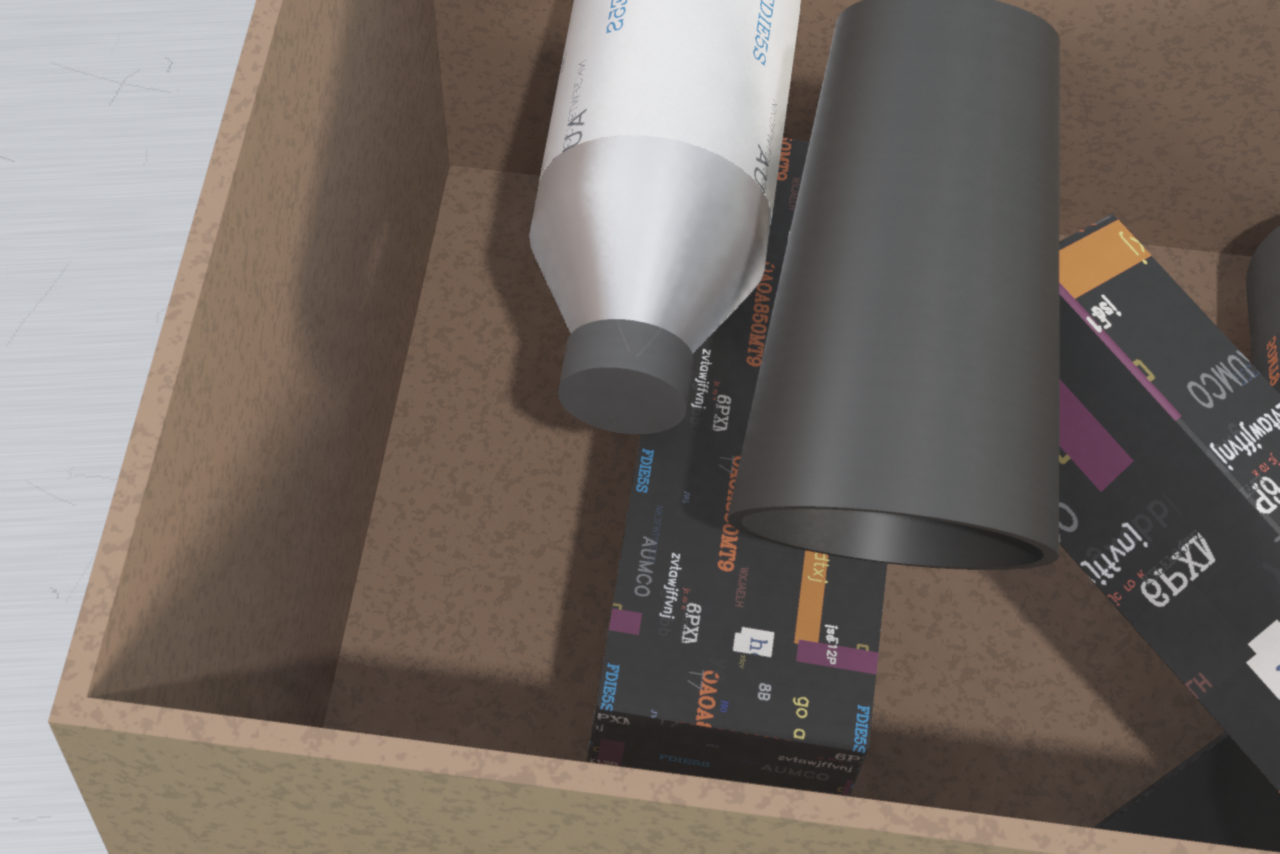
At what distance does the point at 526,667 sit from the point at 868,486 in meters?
0.220

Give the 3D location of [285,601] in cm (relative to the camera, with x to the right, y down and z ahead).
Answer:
(-8.6, 4.2, 61.0)

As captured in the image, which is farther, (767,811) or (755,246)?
(755,246)

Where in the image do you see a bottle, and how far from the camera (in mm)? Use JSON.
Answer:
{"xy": [658, 192], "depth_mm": 577}

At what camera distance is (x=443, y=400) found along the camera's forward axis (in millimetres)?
736

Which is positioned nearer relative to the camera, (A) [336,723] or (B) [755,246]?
(B) [755,246]

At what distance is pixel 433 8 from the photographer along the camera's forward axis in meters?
0.718

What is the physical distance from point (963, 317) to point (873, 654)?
0.110 m

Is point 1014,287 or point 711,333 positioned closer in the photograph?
point 1014,287

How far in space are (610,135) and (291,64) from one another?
8.0 cm

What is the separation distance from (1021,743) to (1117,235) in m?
0.167

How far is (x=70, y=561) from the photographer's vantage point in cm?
71.1

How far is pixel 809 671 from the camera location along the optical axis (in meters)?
0.578

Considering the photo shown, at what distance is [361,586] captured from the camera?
27.71 inches

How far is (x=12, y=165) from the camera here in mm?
785

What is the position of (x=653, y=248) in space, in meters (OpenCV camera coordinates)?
(0.003, -0.041, 0.577)

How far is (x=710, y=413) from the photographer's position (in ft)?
2.005

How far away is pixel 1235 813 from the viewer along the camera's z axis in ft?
2.149
